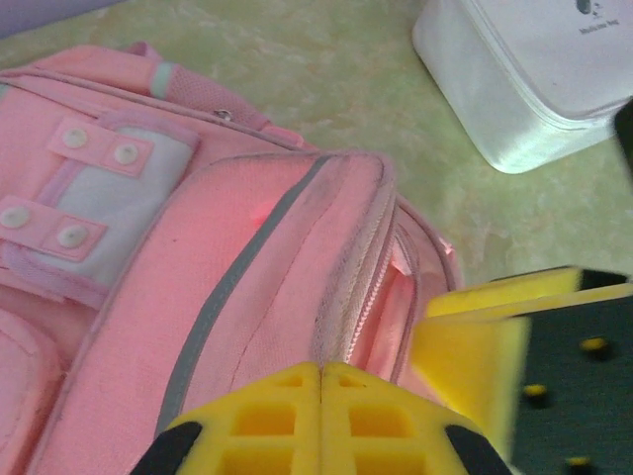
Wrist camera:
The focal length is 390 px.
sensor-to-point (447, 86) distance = 42.4 cm.
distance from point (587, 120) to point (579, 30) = 10.5 cm.
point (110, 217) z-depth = 22.0 cm.
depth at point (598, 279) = 14.8 cm.
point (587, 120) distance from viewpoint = 34.9 cm.
